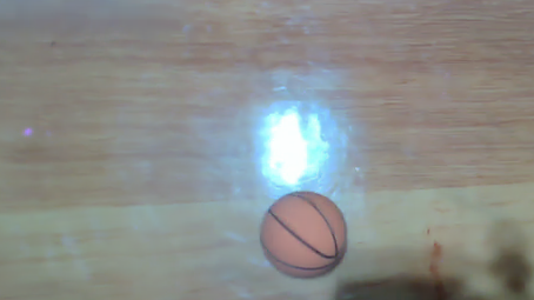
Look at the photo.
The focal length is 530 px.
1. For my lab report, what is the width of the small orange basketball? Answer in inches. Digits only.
2.5
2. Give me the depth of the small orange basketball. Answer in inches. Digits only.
15.8
